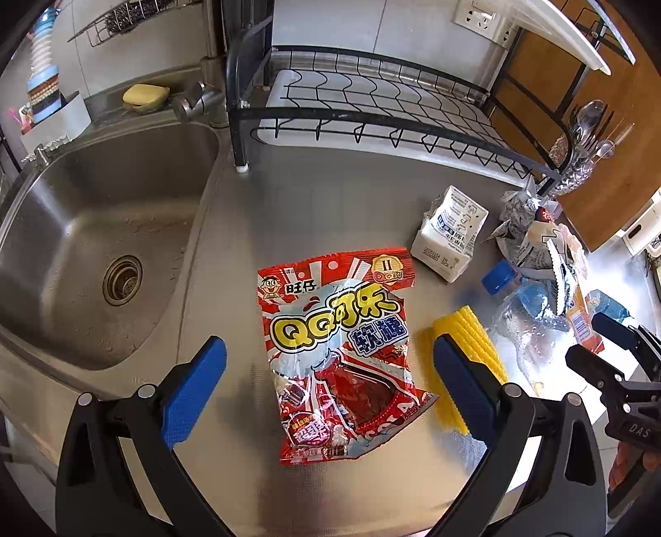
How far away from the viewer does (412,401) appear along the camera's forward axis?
127mm

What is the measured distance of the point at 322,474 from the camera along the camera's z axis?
0.413 ft

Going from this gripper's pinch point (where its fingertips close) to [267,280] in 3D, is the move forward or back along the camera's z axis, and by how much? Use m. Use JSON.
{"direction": "forward", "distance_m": 0.035}

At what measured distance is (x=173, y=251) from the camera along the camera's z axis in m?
0.431

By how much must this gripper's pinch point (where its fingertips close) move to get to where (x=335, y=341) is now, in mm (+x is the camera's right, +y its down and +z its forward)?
(3, 8, 12)

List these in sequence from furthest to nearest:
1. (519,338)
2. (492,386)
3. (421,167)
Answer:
(421,167)
(519,338)
(492,386)

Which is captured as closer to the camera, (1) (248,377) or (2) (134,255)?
(1) (248,377)

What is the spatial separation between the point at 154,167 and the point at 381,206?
420 millimetres

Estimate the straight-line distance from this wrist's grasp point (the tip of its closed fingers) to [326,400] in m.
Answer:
0.042

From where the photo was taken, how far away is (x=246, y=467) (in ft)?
0.398

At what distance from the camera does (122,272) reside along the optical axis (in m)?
0.398

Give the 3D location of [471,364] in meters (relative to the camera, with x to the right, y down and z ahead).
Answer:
(0.051, 0.036, 0.078)

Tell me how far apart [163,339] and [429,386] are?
20.5 centimetres

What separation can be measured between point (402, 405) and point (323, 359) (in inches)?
2.12

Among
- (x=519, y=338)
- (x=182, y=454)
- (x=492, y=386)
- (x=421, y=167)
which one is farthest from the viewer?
(x=421, y=167)

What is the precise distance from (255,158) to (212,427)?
9.85 inches

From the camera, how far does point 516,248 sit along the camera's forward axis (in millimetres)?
240

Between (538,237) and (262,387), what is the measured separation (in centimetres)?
27.5

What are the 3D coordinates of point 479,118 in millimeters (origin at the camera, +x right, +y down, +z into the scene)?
(248, -248, 320)

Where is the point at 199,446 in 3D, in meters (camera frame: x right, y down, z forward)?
(-0.089, 0.122, 0.122)

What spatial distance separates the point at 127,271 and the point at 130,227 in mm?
107

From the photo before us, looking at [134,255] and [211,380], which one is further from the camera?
[134,255]

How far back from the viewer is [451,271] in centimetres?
19.5

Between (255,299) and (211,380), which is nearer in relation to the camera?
(211,380)

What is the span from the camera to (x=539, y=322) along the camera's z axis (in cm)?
19.2

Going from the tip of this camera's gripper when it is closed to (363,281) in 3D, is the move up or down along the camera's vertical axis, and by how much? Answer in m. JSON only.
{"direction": "up", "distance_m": 0.025}

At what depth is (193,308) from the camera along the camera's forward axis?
168mm
